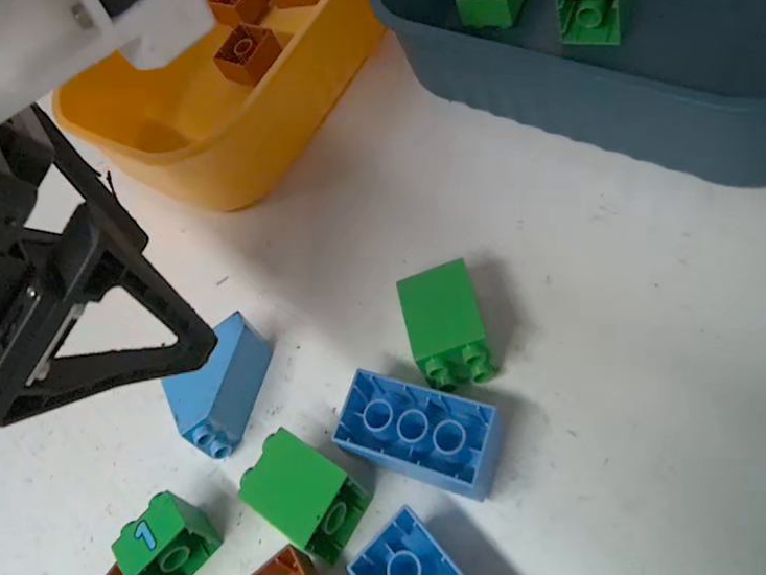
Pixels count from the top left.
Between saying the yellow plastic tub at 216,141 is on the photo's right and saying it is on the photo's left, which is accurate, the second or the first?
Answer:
the second
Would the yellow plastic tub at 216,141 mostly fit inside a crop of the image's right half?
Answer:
no
